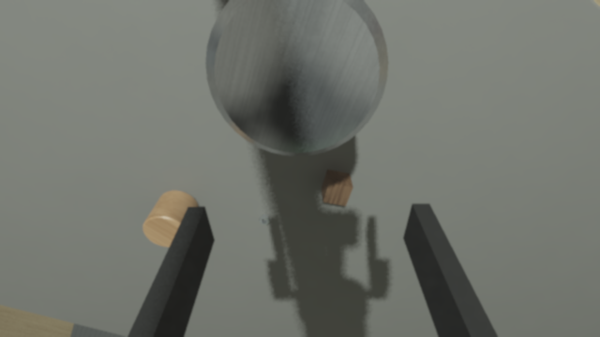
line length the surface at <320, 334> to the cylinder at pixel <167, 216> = 30.5 centimeters
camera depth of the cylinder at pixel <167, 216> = 25.4 centimeters
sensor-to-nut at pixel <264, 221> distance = 30.4 centimeters
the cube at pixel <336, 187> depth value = 25.6 centimeters
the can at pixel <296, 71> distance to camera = 10.2 centimeters
